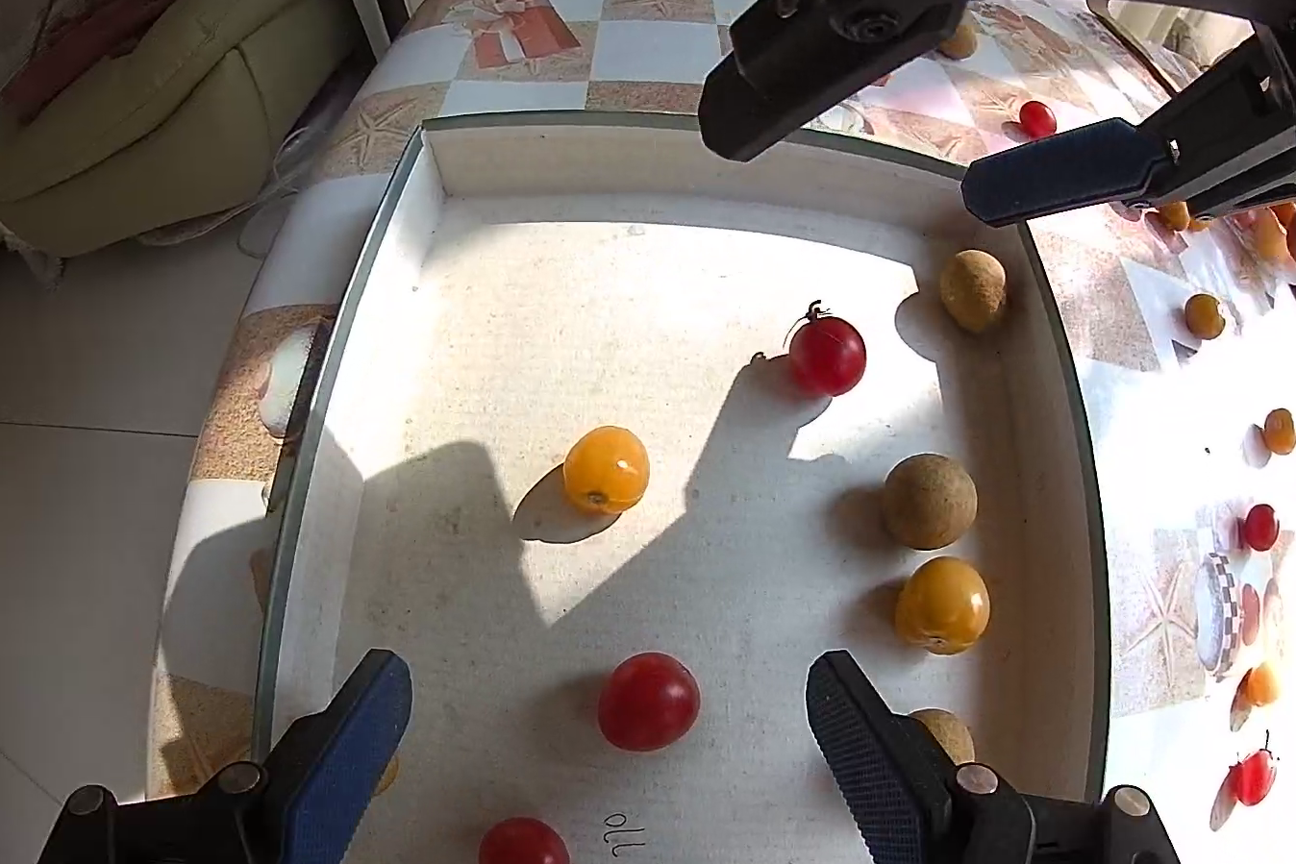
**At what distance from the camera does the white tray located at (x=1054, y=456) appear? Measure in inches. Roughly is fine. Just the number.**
6

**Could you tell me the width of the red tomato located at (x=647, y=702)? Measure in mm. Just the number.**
24

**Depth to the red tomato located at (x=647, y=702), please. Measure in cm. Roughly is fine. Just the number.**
12

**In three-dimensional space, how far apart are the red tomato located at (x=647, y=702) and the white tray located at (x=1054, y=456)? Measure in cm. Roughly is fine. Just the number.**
14

